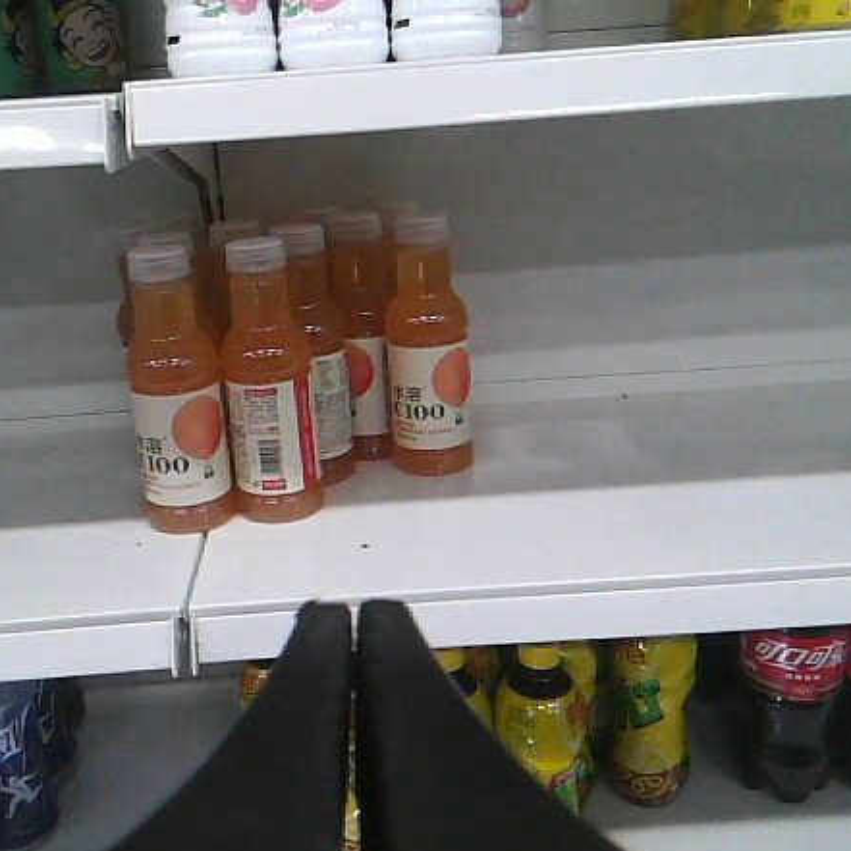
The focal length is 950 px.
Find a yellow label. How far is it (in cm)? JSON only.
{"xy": [653, 666], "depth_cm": 75.5}
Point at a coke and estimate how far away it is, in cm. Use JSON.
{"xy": [790, 666], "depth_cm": 75.1}
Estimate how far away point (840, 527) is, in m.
0.623
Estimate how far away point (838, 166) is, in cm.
82.4
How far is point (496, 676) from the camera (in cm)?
71.6
